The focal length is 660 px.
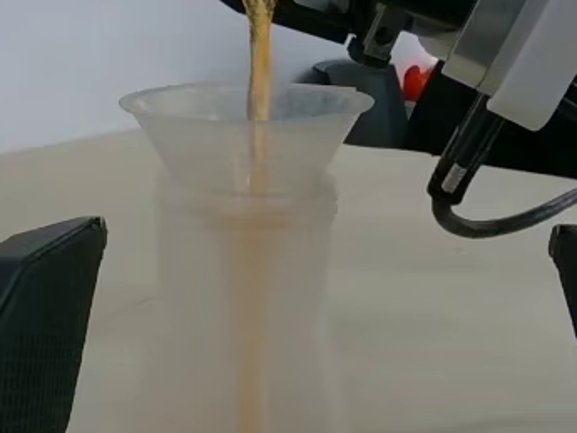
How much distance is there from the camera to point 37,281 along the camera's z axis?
7.5 cm

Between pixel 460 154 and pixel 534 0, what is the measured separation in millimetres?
51

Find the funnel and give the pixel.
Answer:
(239, 121)

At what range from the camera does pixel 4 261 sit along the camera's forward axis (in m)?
0.074

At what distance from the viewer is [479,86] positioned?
6.91 inches

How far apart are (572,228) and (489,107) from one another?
7.8 cm

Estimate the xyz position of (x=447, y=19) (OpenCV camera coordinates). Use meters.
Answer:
(0.043, -0.054, 0.179)

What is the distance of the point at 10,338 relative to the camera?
0.067 metres

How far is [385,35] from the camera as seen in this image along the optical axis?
0.649 ft

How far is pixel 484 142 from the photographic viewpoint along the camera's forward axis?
0.629 feet

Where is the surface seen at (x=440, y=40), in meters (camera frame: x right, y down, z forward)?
(0.044, -0.051, 0.189)

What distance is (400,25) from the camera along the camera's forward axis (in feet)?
0.638

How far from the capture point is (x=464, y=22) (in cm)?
17.4
